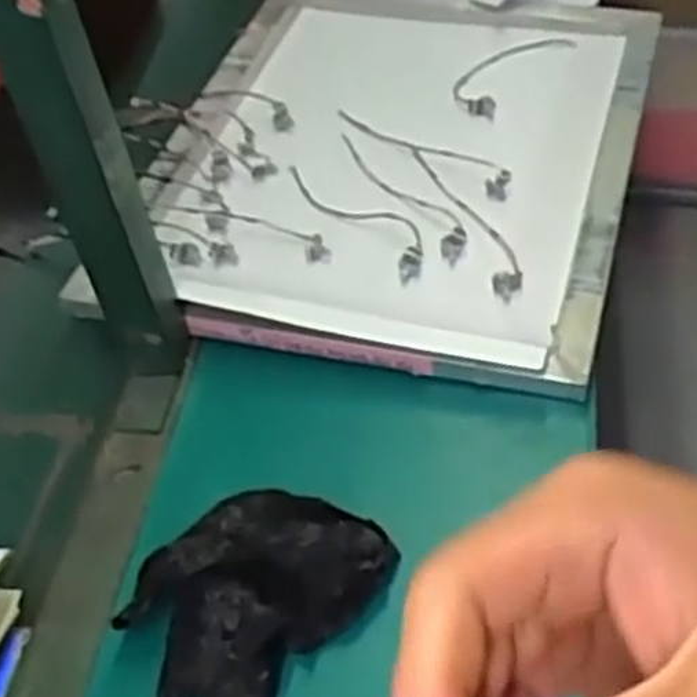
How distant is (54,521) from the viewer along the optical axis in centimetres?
71.1

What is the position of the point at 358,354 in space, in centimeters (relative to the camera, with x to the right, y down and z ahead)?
(0.8, 0.5, 76.7)

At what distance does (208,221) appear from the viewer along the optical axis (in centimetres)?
88.0

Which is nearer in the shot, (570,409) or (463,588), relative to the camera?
(463,588)

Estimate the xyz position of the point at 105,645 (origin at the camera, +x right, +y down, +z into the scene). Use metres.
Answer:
(-0.142, 0.175, 0.619)

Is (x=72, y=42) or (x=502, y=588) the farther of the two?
(x=72, y=42)

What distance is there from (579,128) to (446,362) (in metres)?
0.322

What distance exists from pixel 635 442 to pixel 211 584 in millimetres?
1249

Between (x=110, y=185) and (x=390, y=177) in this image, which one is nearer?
(x=110, y=185)

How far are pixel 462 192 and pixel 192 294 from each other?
24.7 cm

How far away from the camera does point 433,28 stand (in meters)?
1.073

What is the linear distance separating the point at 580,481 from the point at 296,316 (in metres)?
0.564

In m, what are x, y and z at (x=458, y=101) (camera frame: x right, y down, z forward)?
(0.105, -0.236, 0.979)

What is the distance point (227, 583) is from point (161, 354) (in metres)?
0.216

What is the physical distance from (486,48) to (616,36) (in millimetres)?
129

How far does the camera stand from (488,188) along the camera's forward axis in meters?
0.878

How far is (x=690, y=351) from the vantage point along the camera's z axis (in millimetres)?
1823

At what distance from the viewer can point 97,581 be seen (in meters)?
0.672

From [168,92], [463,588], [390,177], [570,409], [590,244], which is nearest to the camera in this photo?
[463,588]

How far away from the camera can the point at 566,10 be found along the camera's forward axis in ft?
3.401

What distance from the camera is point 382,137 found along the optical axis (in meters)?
0.950

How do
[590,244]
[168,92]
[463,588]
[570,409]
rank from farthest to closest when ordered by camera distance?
[168,92], [590,244], [570,409], [463,588]

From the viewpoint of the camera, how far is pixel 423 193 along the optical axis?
883 millimetres
